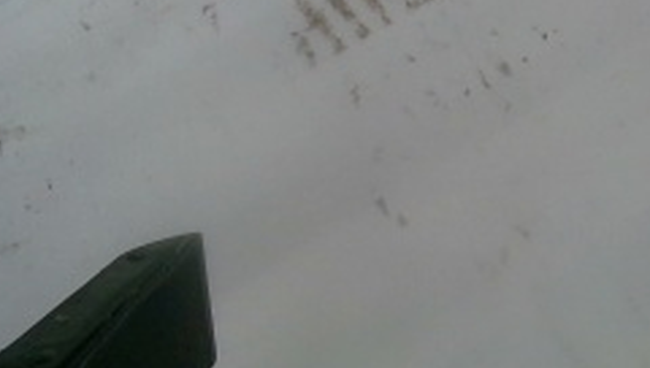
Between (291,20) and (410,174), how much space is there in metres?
0.08

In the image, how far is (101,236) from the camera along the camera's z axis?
232 mm

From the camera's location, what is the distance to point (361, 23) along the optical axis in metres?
0.24

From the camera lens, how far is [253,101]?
0.24 meters

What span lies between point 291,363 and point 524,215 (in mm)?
113

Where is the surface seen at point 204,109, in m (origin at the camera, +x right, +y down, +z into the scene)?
(-0.045, -0.028, 0.235)

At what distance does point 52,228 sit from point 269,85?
96 millimetres

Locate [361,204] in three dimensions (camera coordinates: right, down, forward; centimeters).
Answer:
(1.5, 0.8, 23.6)

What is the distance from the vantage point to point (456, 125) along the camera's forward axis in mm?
239

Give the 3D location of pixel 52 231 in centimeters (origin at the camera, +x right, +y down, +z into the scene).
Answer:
(-10.0, 1.8, 23.1)

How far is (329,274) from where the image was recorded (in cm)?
23.5

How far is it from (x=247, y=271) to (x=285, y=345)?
3.3cm

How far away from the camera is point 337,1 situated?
23.8 centimetres

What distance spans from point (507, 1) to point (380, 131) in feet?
0.25

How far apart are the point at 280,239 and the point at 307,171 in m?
0.03

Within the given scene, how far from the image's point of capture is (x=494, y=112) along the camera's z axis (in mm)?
240

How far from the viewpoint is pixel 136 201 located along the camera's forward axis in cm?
23.3

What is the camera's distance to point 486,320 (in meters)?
0.24
